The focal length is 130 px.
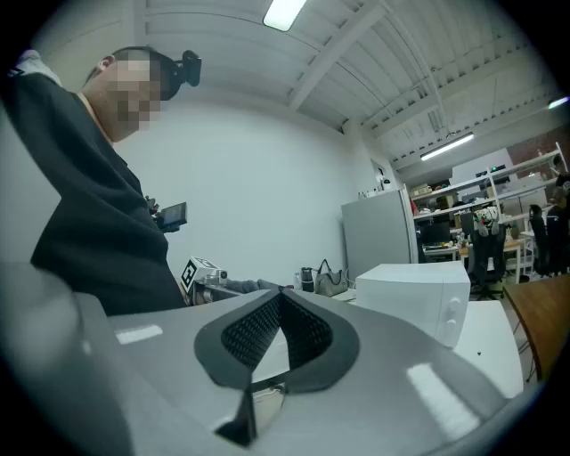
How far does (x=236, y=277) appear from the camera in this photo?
30.03 inches

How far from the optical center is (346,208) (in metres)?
1.05

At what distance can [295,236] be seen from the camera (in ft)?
3.24

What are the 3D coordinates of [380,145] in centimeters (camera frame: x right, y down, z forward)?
(157.3, -133.2, 174.1)

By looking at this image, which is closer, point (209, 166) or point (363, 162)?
point (209, 166)

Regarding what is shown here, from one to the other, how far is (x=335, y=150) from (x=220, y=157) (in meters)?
1.28

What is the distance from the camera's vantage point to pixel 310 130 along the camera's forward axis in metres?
1.29

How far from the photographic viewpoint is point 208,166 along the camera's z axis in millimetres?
781

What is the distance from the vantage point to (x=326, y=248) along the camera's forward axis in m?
1.11

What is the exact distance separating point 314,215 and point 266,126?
91.3 centimetres

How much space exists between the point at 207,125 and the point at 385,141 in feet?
9.04

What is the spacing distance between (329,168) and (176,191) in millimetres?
1330

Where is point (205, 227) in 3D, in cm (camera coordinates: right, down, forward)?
(-46.5, 0.4, 72.9)

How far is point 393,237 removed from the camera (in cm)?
77.1

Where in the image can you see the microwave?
(419, 298)

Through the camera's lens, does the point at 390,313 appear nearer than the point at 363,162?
Yes

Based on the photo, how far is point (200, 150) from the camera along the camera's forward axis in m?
0.77

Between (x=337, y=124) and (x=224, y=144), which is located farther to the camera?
(x=337, y=124)
